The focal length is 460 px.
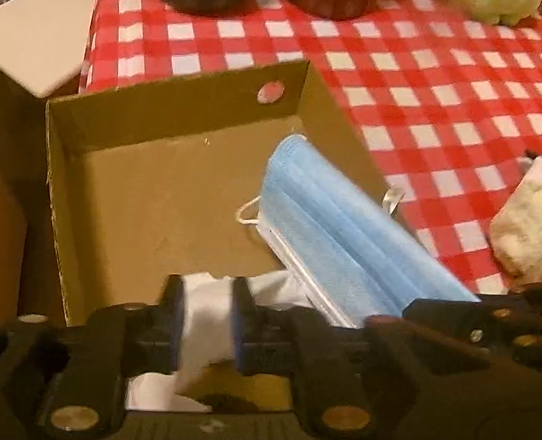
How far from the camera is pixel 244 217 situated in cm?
34.5

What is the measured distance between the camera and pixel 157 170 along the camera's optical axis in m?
0.356

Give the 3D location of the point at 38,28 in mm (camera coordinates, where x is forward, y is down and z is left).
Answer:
(905, -441, 532)

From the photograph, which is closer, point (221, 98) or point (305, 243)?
point (305, 243)

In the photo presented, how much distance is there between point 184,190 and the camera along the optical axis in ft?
1.150

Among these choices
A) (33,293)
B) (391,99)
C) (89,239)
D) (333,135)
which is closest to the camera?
(89,239)

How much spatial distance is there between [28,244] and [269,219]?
100.7cm

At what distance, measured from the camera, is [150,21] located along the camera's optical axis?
45.5cm

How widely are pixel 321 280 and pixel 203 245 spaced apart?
105 millimetres

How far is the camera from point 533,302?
0.600 feet

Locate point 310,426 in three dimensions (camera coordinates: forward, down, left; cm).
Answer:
(6.3, 3.0, -0.6)

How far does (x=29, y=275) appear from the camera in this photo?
103.9 centimetres

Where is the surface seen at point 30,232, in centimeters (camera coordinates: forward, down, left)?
(109.3, 4.4, 62.3)

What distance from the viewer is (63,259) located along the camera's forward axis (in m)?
0.243

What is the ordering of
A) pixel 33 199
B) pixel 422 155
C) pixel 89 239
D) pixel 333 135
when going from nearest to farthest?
pixel 89 239, pixel 333 135, pixel 422 155, pixel 33 199

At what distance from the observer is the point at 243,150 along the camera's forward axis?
37.9cm

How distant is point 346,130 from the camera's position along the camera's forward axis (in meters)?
0.335

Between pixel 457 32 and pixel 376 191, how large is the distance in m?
0.346

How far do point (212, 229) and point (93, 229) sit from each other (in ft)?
0.287

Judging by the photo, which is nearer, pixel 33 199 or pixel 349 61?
pixel 349 61

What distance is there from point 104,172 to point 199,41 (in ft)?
0.620

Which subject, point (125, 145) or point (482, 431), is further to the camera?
point (125, 145)

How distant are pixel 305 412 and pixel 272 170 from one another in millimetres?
203
